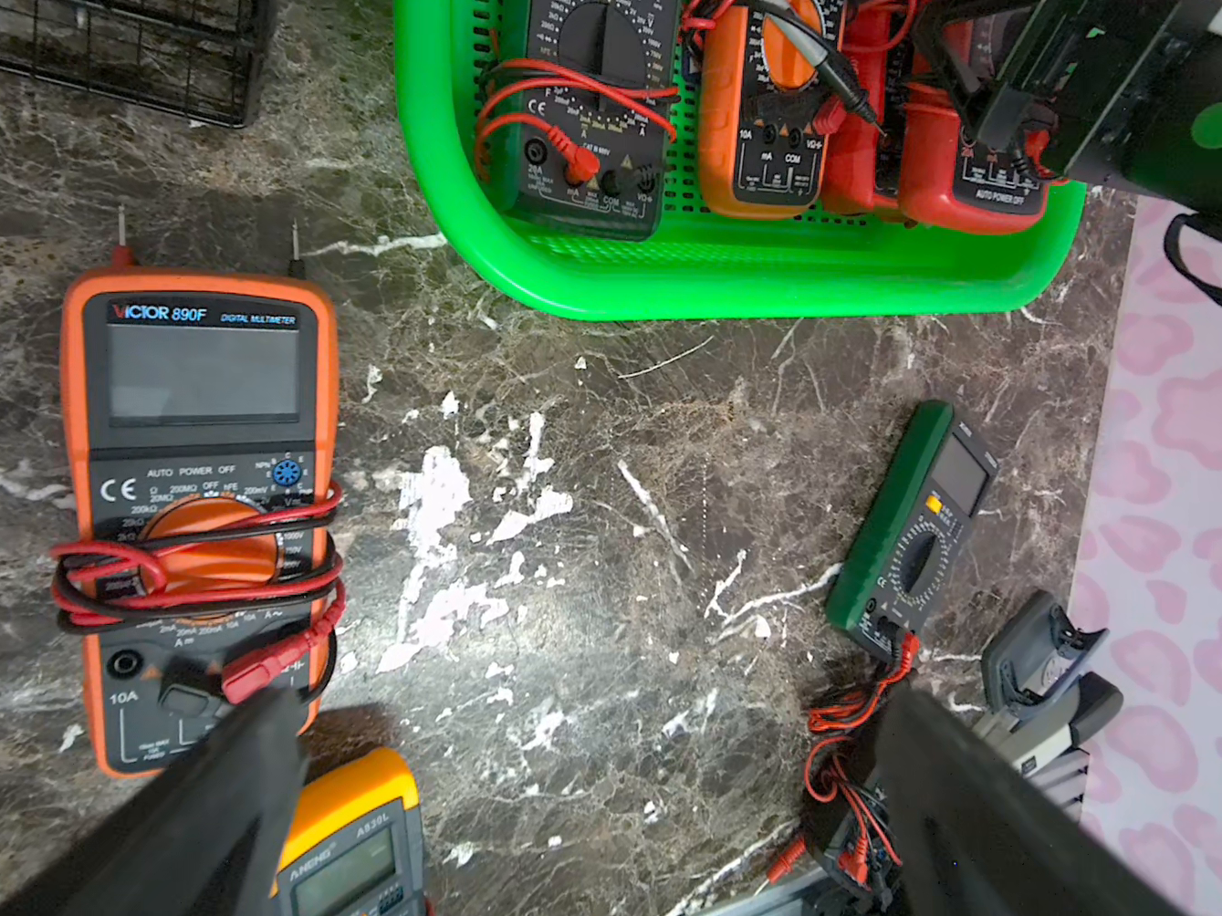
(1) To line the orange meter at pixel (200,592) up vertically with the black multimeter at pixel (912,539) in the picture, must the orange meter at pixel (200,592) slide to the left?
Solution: no
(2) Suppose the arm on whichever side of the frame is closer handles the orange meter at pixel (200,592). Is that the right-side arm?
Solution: no
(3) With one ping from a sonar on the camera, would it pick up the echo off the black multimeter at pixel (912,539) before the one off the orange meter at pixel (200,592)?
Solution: no
